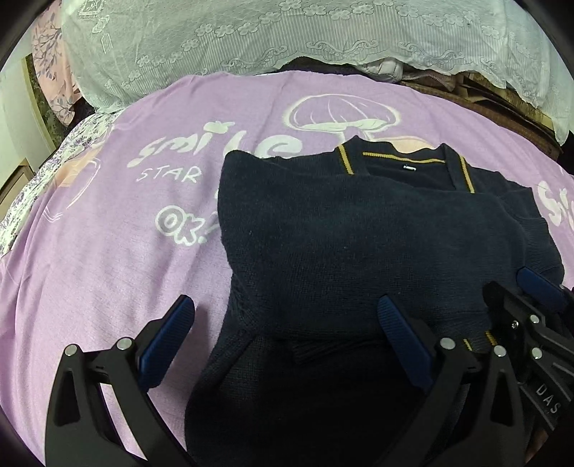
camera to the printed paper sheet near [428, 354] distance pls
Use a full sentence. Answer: I don't see a printed paper sheet.
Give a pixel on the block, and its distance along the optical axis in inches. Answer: The camera can't see the block from here.
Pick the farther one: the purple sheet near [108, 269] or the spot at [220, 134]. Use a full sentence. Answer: Looking at the purple sheet near [108, 269] and the spot at [220, 134], the one further back is the spot at [220, 134].
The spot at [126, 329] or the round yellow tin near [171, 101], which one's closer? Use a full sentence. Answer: I can't answer that: there isn't a round yellow tin in the photo.
